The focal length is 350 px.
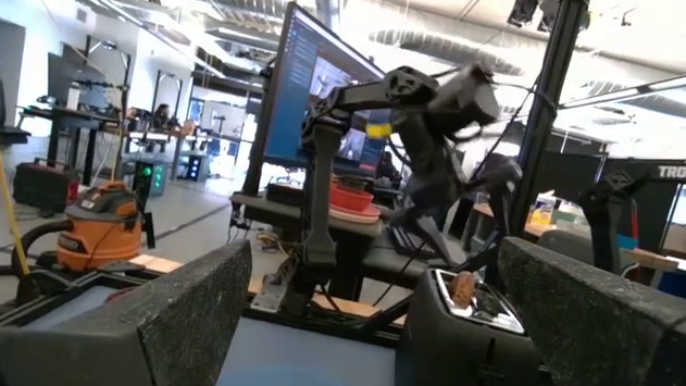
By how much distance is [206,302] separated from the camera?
0.079 m

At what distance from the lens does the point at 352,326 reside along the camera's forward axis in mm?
678

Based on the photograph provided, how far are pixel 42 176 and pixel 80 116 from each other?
694 millimetres

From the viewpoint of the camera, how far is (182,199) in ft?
15.134

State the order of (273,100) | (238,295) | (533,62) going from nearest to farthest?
1. (238,295)
2. (273,100)
3. (533,62)

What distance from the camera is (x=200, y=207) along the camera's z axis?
4.397 meters

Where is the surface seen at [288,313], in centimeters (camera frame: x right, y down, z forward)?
(-10.5, 23.4, 67.8)

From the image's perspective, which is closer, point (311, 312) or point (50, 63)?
point (311, 312)

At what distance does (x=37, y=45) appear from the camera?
12.551 ft

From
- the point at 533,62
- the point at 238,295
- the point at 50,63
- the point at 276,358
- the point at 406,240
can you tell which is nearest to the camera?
the point at 238,295

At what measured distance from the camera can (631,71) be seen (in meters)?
3.968

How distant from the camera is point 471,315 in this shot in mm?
426

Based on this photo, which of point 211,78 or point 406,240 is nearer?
point 406,240

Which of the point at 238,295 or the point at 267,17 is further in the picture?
the point at 267,17

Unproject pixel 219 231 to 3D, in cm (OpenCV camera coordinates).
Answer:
(-129.8, 39.9, 368.4)

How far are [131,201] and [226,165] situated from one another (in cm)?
284.4

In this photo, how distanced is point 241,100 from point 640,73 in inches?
198.13

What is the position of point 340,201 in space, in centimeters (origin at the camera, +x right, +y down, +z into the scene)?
(-0.7, 2.6, 105.3)

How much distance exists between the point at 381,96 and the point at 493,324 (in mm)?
334

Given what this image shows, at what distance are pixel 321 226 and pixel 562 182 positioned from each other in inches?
123.41

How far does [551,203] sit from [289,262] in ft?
6.946

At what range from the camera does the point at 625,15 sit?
324.1 centimetres

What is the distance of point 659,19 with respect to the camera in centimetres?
318.2
